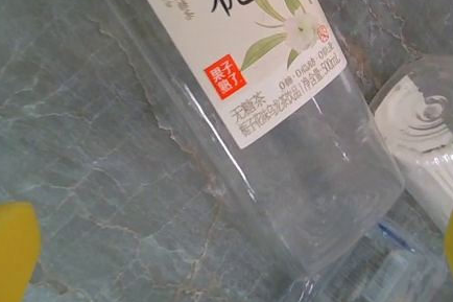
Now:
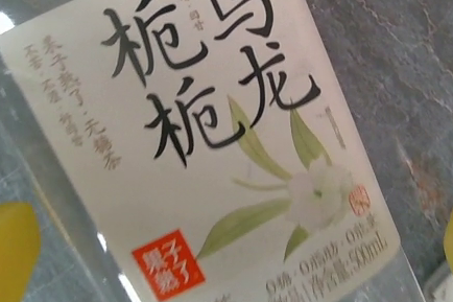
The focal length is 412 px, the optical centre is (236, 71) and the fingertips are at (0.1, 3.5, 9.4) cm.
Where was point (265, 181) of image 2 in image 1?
[272, 23]
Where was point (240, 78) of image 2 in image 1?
out of view
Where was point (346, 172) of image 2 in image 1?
[314, 17]
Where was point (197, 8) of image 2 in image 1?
out of view
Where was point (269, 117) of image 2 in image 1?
out of view
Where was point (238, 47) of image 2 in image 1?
out of view
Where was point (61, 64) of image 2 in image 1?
out of view
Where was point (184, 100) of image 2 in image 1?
out of view
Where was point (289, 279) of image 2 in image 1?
[291, 80]
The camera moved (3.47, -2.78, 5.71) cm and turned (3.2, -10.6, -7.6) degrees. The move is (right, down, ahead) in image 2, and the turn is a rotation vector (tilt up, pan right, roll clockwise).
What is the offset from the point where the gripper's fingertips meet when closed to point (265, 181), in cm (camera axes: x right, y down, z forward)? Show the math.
In image 1: (272, 23)
Lens distortion: small
Without the rotation = (272, 23) rotated by (-3.2, 10.6, 7.6) degrees = (355, 55)
Shift in y = 55 - 181 = -126 px
Pixels from centre = 55 - 71 = -16 px
Depth = (focal length * move down - pixels from centre * move ahead) / shift = (412 * (-2.78) - (-16) * 5.71) / (-126) = (-1145.36 - (-91.36)) / (-126) = -1054 / (-126) = 8.4 cm
Right of the camera = (x - centre x) * depth / focal length = (265 - 236) * 8.4 / 412 = 0.6 cm
Down from the camera = (y - centre y) * depth / focal length = (181 - 71) * 8.4 / 412 = 2.2 cm
Offset = (right, down, depth) - fingertips = (0.6, 2.2, 8.4) - (0.1, 3.5, 9.4) = (0.5, -1.3, -1.0) cm
Between the fingers? maybe
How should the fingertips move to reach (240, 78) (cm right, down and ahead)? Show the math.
In image 1: out of view, so can't triangulate
Estimated depth ~ 8.1 cm
Right of the camera = (x - centre x) * depth / focal length = (240 - 236) * 8.1 / 412 = 0.1 cm
Down from the camera = (y - centre y) * depth / focal length = (78 - 71) * 8.1 / 412 = 0.1 cm
Offset = (right, down, depth) - fingertips = (0.1, 0.1, 8.1) - (0.1, 3.5, 9.4) = (0.0, -3.4, -1.3) cm
Between the fingers? no
